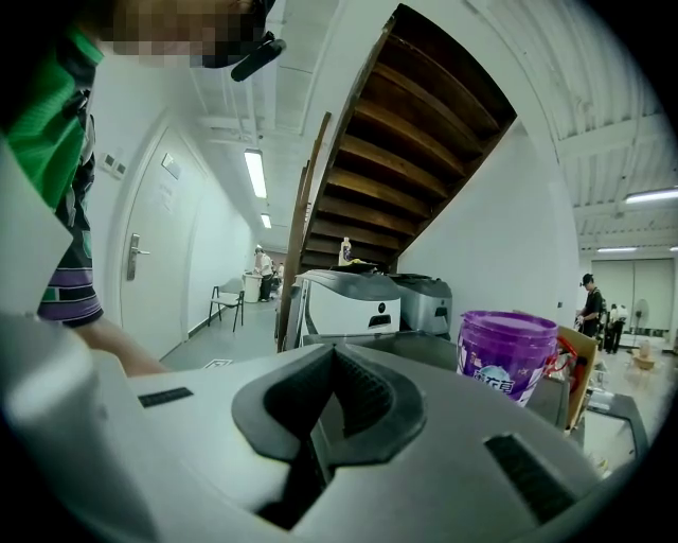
(1) depth from camera for pixel (218,243)
Solution: roughly 2.41 metres
(2) depth from camera for the wooden staircase at (403,159)
Solution: roughly 1.15 metres
(3) depth from camera for pixel (433,234)
Solution: roughly 1.60 metres
(4) depth from camera for pixel (464,176)
Solution: roughly 1.16 metres
(5) depth from camera for pixel (213,185)
Solution: roughly 1.84 metres
(6) depth from camera for pixel (316,162)
Solution: roughly 1.45 metres
(7) Is pixel (399,353) in excess of 0.26 metres from the lens?
Solution: yep
(8) what depth is pixel (409,270) at
Solution: roughly 1.94 metres
